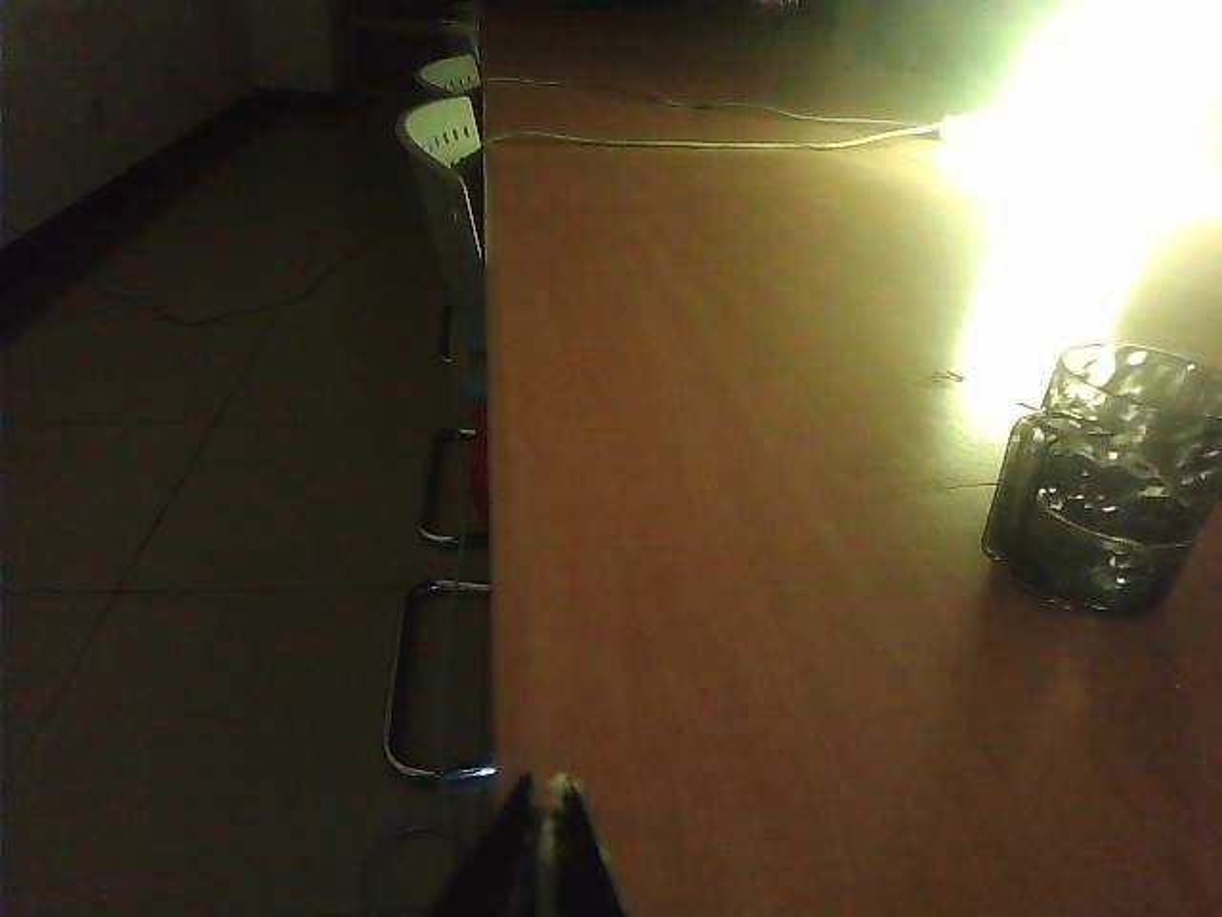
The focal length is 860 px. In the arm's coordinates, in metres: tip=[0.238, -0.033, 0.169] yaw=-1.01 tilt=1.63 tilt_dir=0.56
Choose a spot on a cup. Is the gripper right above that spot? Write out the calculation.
Cup: at (1108, 484)
Where the gripper would land: below the image
Offset right in the image: about 0.201 m
Offset up in the image: about 0.243 m
Image right, in the arm's axes = (cos(yaw), sin(yaw)) = (cos(-1.01), sin(-1.01)) = (0.532, -0.847)
Image up, in the arm's axes = (-sin(yaw), cos(yaw)) = (0.847, 0.532)
Move = offset right * image right + offset up * image up = 0.201 * (0.532, -0.847) + 0.243 * (0.847, 0.532) = (0.313, -0.041) m
New position = tip + move = (0.238, -0.033) + (0.313, -0.041) = (0.551, -0.074) m
Distance to move = sqrt(0.313^2 + (-0.041)^2) = 0.316 m
Lined up (within 0.02 m)? 0.316 >= 0.02, so no
